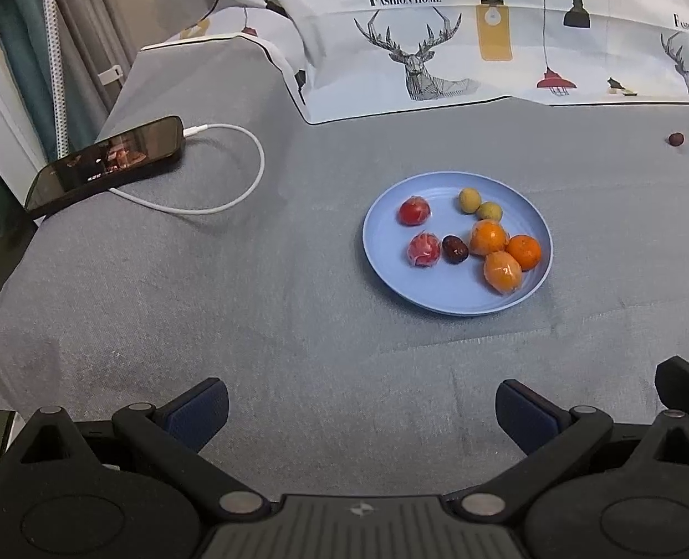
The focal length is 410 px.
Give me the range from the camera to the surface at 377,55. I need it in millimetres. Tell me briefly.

Along the camera's viewing axis, the surface at 377,55 is 636 mm out.

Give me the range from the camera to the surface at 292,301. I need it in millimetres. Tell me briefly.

Along the camera's viewing axis, the surface at 292,301 is 386 mm out.

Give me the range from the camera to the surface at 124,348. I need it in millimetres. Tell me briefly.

Along the camera's viewing axis, the surface at 124,348 is 245 mm out.

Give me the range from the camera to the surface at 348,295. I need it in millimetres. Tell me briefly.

Along the camera's viewing axis, the surface at 348,295 is 403 mm out.

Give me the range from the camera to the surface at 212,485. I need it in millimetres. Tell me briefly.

Along the camera's viewing axis, the surface at 212,485 is 65 mm out.

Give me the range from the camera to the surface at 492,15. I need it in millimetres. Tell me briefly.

Along the camera's viewing axis, the surface at 492,15 is 590 mm out.

